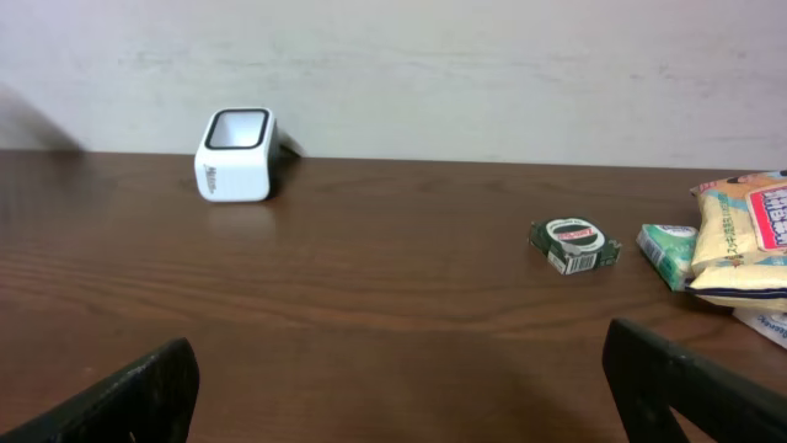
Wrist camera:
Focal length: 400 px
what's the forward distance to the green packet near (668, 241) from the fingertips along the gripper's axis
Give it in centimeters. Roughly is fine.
about 27 cm
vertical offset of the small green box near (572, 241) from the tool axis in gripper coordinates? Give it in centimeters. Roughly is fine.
11 cm down
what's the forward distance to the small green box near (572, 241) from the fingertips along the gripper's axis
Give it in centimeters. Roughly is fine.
about 27 cm
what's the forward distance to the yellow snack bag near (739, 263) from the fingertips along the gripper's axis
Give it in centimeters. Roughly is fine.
about 19 cm
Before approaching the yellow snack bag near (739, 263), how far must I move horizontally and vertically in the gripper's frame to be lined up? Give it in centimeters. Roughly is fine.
27 cm right / 9 cm down
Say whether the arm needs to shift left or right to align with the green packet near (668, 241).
right
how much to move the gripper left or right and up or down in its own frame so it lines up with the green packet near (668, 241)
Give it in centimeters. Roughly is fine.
26 cm right / 10 cm down
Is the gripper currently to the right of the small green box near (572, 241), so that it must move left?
no
